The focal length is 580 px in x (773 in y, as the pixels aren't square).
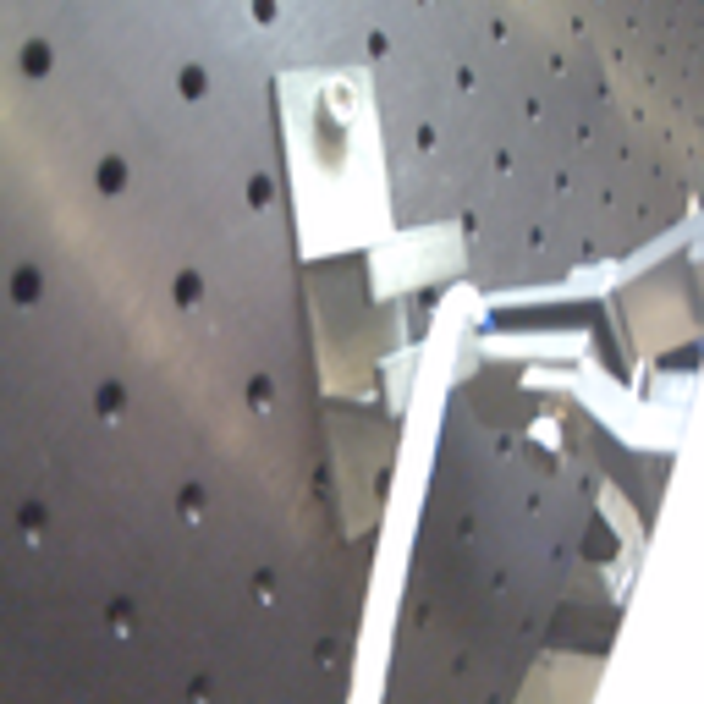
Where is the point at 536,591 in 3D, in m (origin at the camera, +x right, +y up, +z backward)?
(0.065, -0.064, -0.196)

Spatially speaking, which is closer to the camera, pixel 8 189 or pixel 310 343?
pixel 8 189

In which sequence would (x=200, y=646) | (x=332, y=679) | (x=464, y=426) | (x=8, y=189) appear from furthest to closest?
(x=464, y=426) → (x=332, y=679) → (x=200, y=646) → (x=8, y=189)

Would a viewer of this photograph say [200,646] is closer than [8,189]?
No

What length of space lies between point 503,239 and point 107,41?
0.411ft

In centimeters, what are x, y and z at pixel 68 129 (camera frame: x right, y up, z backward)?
(-5.8, 3.4, -10.3)

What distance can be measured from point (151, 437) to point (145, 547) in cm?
1.8

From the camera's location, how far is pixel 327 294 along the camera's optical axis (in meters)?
0.14

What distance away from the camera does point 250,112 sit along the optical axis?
12.7 cm

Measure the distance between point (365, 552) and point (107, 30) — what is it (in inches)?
4.49

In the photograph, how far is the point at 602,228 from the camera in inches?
8.63

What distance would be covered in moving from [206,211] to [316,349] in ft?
0.12

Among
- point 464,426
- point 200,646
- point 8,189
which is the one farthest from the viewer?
point 464,426

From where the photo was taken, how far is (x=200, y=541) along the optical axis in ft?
0.40

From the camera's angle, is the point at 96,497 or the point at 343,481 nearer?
the point at 96,497

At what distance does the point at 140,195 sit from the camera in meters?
0.11

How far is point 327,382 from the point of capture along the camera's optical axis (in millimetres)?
137

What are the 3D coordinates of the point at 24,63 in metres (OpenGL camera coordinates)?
(-0.073, 0.048, -0.106)

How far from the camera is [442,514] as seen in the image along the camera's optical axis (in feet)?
0.55

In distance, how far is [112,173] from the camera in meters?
0.12

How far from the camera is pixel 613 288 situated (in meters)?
0.11

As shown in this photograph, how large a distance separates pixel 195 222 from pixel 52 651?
75 millimetres
